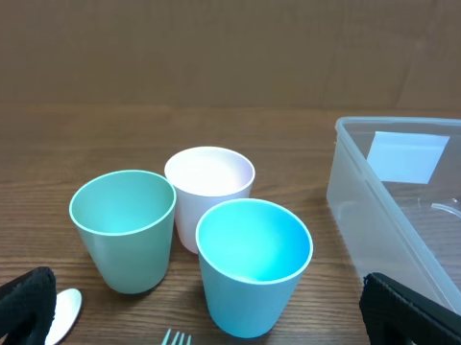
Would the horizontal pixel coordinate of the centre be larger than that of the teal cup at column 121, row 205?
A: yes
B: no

A

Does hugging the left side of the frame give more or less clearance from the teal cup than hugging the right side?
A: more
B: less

B

